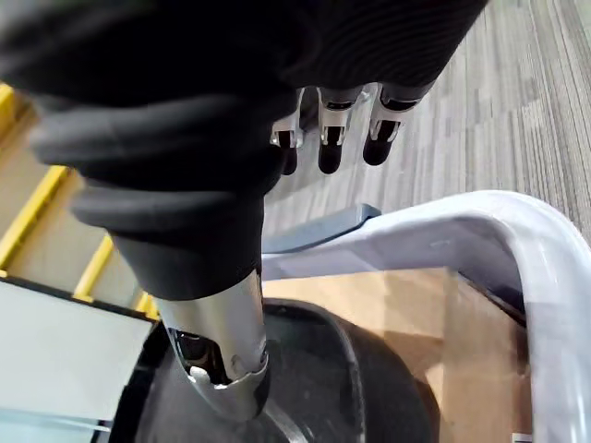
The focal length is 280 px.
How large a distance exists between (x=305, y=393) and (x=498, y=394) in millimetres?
98

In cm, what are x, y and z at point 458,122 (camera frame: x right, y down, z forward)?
(50.6, -32.4, 83.6)

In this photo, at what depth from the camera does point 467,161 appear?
0.759 meters

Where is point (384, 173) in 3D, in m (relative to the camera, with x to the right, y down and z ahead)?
(0.335, -0.199, 0.976)

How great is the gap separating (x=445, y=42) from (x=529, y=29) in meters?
1.097

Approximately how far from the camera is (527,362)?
15.9cm

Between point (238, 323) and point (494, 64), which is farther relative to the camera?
point (494, 64)

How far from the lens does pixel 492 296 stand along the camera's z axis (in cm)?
17.2

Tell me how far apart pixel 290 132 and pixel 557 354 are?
14.7cm

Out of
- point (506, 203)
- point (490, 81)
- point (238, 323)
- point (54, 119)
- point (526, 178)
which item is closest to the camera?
point (54, 119)

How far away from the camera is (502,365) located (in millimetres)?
152

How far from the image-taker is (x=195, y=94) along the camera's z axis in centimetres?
4.6

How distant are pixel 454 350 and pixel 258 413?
4.07 inches

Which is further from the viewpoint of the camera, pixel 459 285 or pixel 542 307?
pixel 459 285

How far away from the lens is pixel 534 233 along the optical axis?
13.4 centimetres

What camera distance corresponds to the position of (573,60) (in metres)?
0.656

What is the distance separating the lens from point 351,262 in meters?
0.231

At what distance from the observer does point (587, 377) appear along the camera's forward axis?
0.097m

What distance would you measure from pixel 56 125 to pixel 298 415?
16.4cm

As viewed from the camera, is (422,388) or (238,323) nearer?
(238,323)

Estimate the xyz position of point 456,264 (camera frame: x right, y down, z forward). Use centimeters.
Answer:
(11.0, 2.2, 18.4)

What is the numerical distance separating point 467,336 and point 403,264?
6.4 centimetres

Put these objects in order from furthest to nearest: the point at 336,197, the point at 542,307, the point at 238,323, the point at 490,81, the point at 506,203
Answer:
1. the point at 336,197
2. the point at 490,81
3. the point at 506,203
4. the point at 542,307
5. the point at 238,323
